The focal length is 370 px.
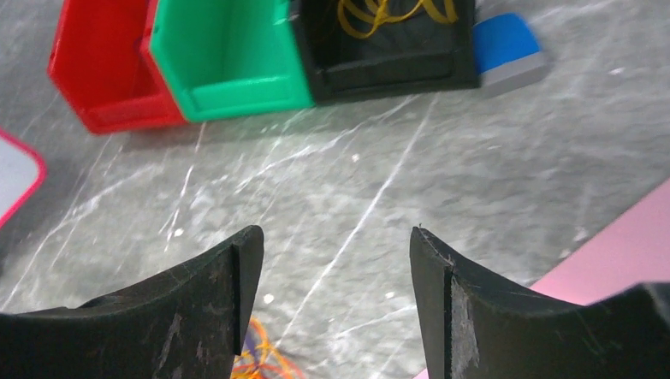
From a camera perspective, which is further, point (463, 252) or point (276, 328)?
point (276, 328)

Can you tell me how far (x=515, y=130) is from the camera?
0.849 ft

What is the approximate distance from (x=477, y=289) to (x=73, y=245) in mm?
434

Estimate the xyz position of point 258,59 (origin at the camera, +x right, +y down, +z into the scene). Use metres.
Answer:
(-0.072, -0.124, 0.357)

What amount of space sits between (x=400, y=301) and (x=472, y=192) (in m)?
0.093

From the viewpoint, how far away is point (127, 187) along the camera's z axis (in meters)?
0.382

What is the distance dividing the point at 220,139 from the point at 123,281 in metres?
0.161

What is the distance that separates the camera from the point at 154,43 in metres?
0.295

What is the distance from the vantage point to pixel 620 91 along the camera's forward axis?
0.240m

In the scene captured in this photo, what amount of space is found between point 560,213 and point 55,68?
0.431 m

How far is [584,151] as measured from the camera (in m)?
0.239

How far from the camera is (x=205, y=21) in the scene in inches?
13.64

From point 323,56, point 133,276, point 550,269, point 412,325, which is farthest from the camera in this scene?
point 133,276

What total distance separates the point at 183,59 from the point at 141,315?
29.8 centimetres

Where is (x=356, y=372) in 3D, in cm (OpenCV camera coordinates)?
(1.5, 12.9, 25.9)

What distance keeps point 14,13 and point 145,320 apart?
692mm

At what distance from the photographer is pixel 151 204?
365mm

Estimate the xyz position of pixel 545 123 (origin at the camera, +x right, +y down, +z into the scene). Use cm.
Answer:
(14.8, -4.6, 25.3)

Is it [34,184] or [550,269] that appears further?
[34,184]

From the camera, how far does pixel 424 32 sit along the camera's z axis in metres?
0.297

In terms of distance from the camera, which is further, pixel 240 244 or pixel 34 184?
pixel 34 184

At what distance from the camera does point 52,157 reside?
0.436 m

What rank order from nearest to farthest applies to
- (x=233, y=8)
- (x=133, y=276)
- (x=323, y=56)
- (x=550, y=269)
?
(x=550, y=269) < (x=323, y=56) < (x=133, y=276) < (x=233, y=8)
